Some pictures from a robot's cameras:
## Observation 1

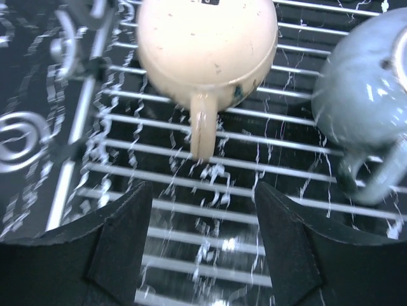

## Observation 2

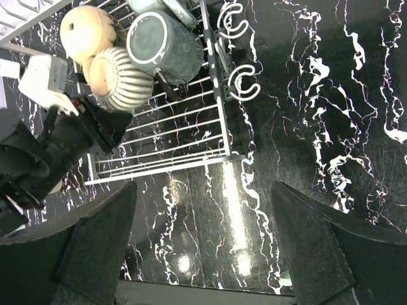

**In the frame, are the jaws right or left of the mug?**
Right.

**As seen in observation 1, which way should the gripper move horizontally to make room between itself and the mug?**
Left.

